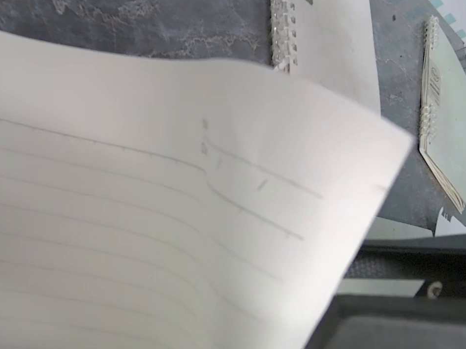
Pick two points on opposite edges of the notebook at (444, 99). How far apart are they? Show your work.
True span ≈ 21.9 cm
Edge pixels: (444, 35), (445, 191)
Span in pixels = √((445 − 444)² + (191 − 35)²) = 156 px
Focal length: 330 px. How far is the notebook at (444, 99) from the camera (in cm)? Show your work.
Distance = focal length × true span ÷ span in pixels = 330 × 21.9 ÷ 156 = 46.3 cm
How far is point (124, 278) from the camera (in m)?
0.139
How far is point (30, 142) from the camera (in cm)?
12.5
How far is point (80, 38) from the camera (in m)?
0.146
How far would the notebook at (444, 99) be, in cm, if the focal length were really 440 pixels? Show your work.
Distance = focal length × true span ÷ span in pixels = 440 × 21.9 ÷ 156 = 61.8 cm
